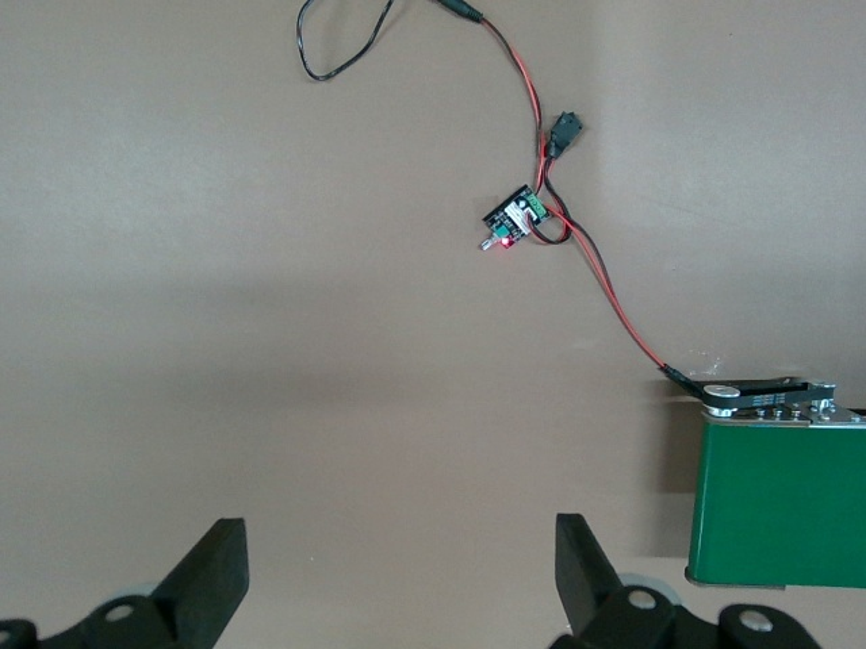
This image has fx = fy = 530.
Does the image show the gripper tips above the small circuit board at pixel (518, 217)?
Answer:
No.
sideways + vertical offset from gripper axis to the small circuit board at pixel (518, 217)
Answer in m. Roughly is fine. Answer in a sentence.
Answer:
It's 0.08 m to the right and 0.14 m up in the gripper's frame.
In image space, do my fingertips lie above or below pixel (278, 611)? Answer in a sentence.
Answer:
In the photo, the fingertips are above pixel (278, 611).
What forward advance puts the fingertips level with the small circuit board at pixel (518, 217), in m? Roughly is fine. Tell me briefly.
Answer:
0.31 m.
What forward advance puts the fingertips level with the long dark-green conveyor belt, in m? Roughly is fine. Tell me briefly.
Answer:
0.27 m.
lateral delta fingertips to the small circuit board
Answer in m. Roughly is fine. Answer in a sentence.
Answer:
My estimate is 0.08 m to the right.
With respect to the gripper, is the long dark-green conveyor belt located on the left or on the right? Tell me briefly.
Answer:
My answer: right.
